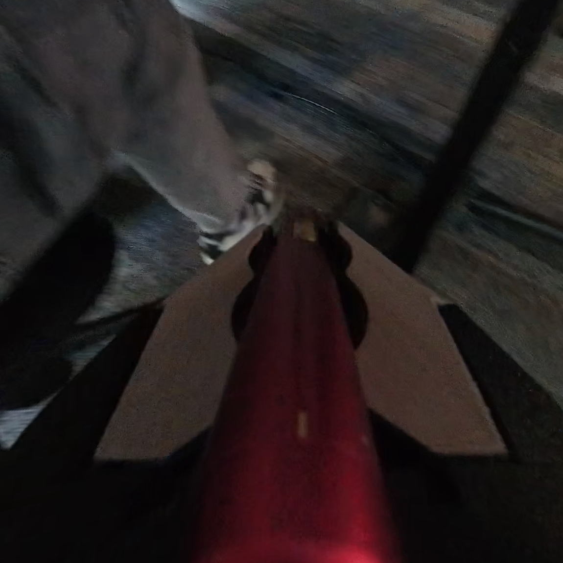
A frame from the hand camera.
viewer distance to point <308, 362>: 6.9 centimetres
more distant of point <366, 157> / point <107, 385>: point <366, 157>
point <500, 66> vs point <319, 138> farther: point <319, 138>
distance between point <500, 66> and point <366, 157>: 56.5 centimetres
